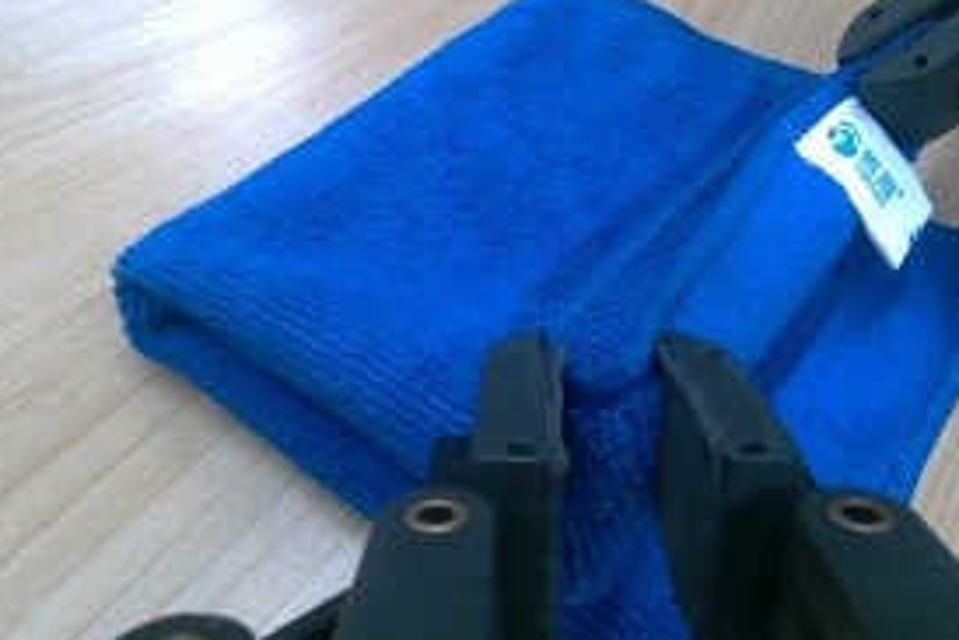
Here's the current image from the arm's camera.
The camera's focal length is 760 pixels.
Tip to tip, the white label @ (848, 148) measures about 1.2 in.
